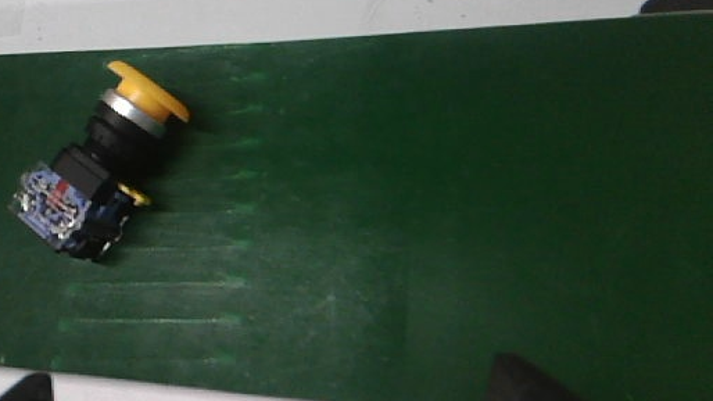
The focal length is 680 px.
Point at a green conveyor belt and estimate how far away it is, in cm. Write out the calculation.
Position in the image: (387, 211)
Edge pixels: (269, 45), (269, 393)
Span in pixels = 393 − 45 = 348 px
Real span ≈ 14.8 cm
Distance from the camera = focal length × real span / span in pixels = 680 × 14.8 / 348 = 28.9 cm
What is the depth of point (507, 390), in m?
0.103
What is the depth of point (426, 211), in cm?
26.2
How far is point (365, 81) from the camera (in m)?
0.283
